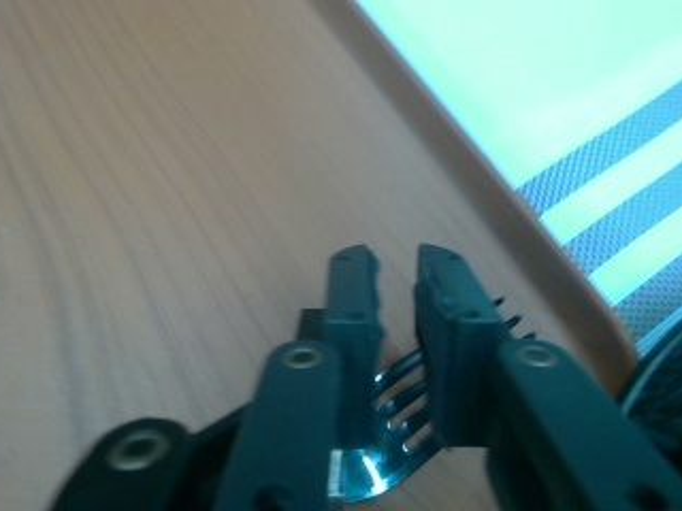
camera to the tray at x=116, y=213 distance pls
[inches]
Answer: Approx. 5.5 inches.
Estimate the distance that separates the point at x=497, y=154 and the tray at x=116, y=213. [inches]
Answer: Approx. 4.7 inches.
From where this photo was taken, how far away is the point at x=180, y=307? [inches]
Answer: Approx. 5.2 inches.
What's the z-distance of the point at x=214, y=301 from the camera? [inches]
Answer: Approx. 5.2 inches.
